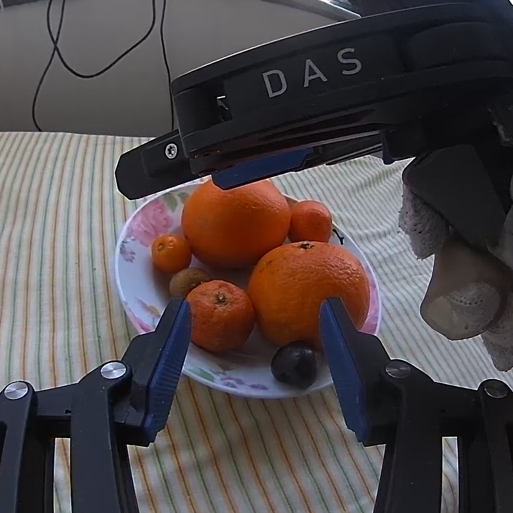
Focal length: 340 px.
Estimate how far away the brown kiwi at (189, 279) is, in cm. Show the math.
Physical size: about 2.4 cm
Edge pixels: (169, 293), (203, 270)
Apparent size = sqrt((203 - 169)^2 + (293 - 270)^2) = 41 px
Distance = focal length * physical size / apparent size = 340 * 2.4 / 41 = 19.9 cm
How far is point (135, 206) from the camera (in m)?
0.269
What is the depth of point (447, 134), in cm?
8.3
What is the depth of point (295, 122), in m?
0.071
